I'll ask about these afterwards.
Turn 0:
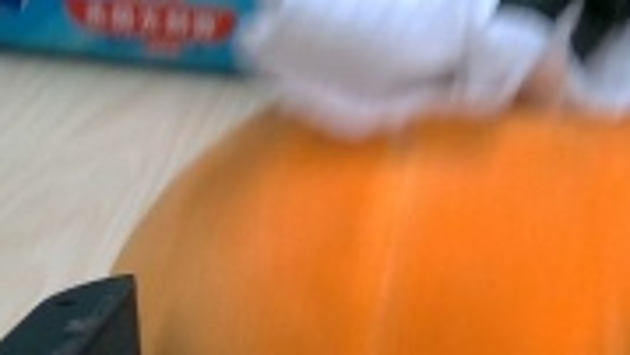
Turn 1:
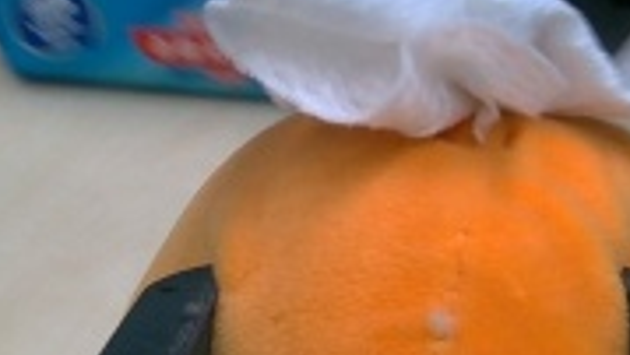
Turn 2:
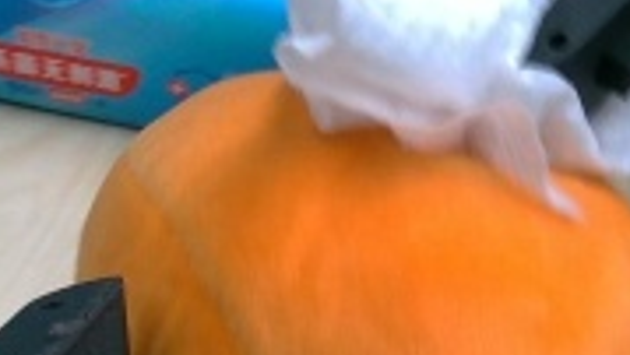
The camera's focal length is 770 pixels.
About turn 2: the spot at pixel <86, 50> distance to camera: 10.7 in
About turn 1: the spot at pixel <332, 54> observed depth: 3.9 in
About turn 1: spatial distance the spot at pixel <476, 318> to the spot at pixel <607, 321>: 0.7 in
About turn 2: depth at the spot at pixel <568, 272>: 4.0 in
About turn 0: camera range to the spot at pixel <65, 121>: 10.9 in
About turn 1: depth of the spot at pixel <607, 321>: 3.3 in
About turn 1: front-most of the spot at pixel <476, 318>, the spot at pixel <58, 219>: the spot at pixel <476, 318>
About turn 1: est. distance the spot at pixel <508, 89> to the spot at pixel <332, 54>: 1.0 in
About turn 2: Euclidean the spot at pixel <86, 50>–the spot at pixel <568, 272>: 8.3 in
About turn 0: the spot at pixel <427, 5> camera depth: 4.1 in
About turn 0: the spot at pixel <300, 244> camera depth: 4.1 in
